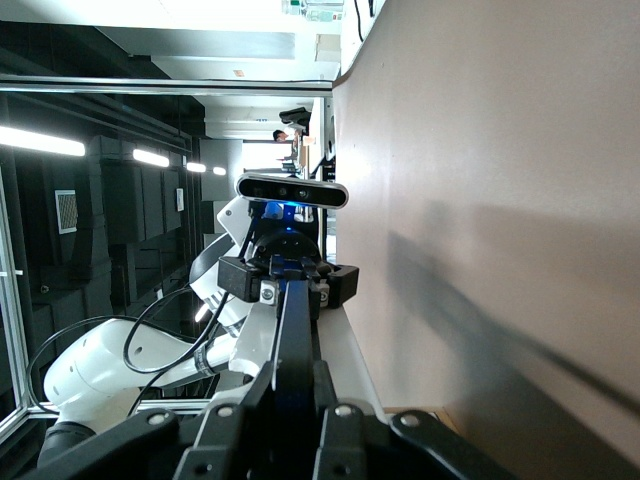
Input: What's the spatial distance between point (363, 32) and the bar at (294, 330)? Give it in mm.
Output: My estimate is 834 mm.
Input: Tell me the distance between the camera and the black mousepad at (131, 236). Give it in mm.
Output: I don't see a black mousepad.
